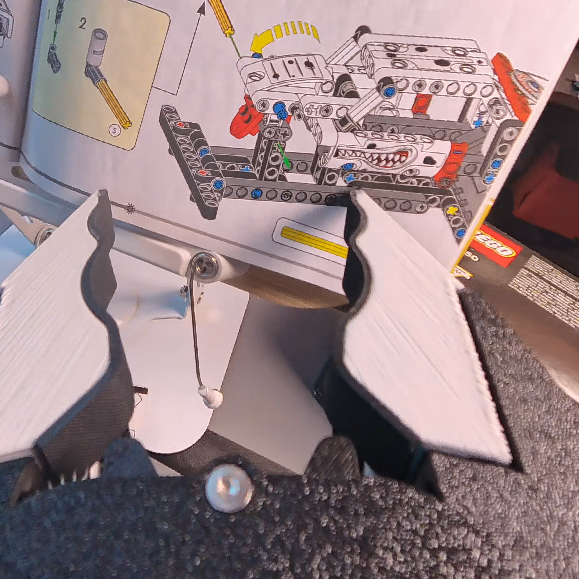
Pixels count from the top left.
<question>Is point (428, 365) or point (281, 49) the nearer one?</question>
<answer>point (428, 365)</answer>
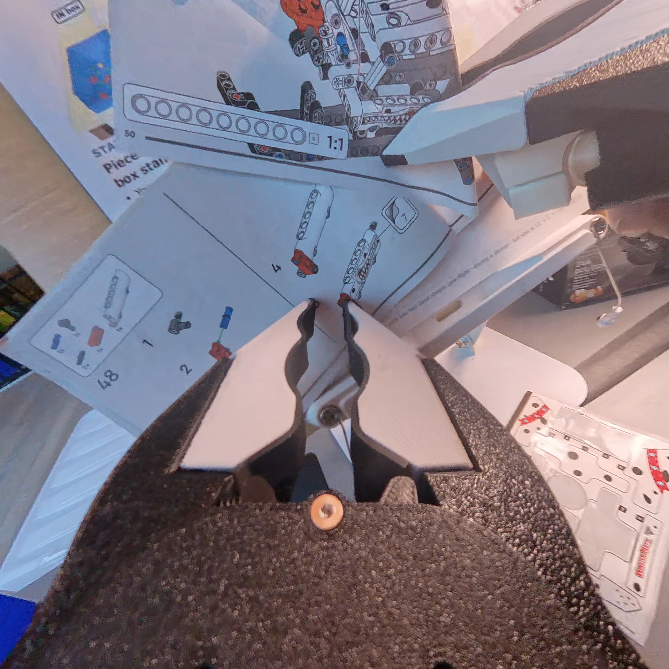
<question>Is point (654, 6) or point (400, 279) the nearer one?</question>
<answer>point (654, 6)</answer>
